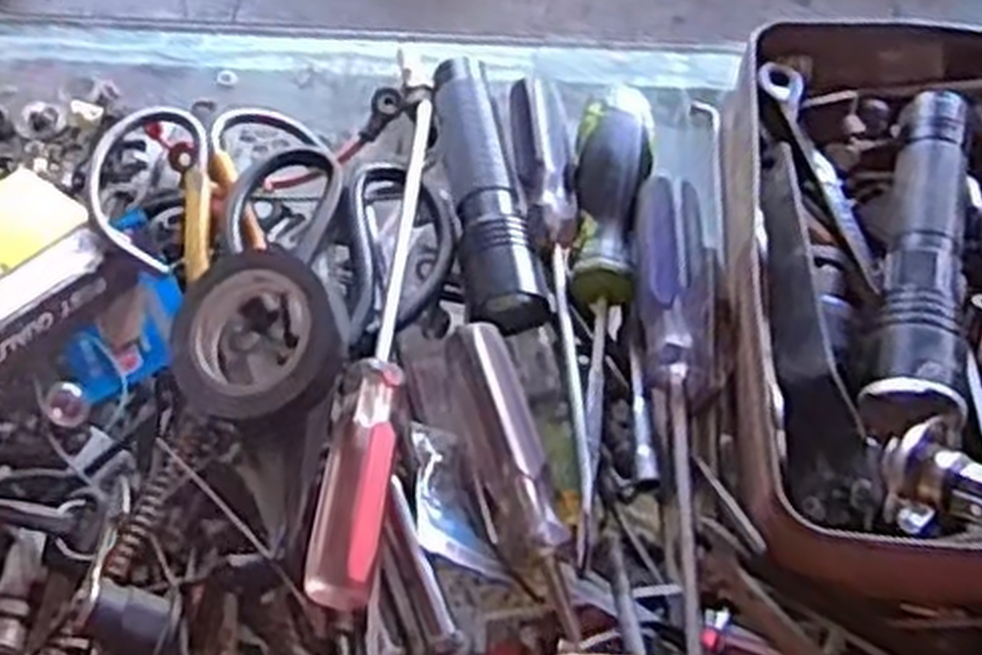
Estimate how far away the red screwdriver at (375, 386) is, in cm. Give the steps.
Edge pixels: (421, 89), (339, 614)
Real span parallel to the image plane ≈ 21.1 cm
Apparent span = √((421 − 339)² + (614 − 89)²) = 531 px
Focal length ≈ 1180 px
Depth = focal length × real span ÷ apparent span = 1180 × 21.1 ÷ 531 = 46.9 cm
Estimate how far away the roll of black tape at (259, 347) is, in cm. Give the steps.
Edge pixels: (259, 249), (259, 424)
Real span parallel to the image plane ≈ 6.8 cm
Apparent span = 424 − 249 = 175 px
Depth = focal length × real span ÷ apparent span = 1180 × 6.8 ÷ 175 = 45.9 cm
